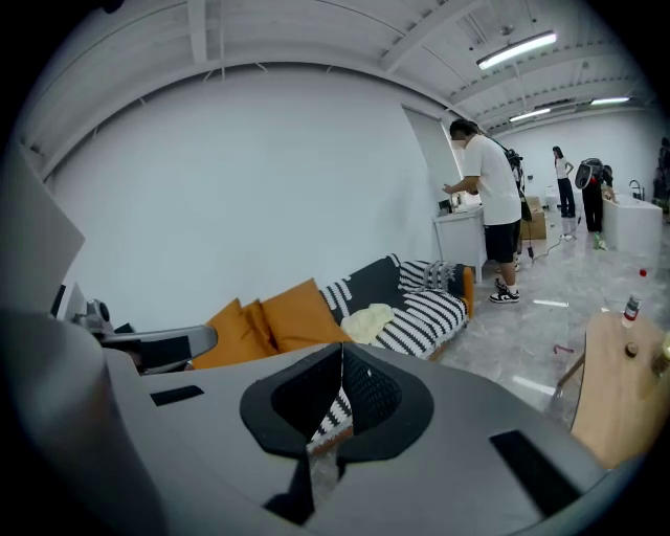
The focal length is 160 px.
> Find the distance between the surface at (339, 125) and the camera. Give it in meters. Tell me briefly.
Seen from the camera, the surface at (339, 125) lies at a depth of 1.109 meters.
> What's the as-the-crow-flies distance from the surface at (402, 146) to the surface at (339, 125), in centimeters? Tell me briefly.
The surface at (402, 146) and the surface at (339, 125) sit about 76.9 centimeters from each other.
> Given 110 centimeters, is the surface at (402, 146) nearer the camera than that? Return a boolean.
false
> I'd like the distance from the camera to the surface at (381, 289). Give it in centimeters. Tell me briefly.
The distance from the camera to the surface at (381, 289) is 122.6 centimeters.
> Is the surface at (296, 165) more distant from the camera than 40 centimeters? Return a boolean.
true
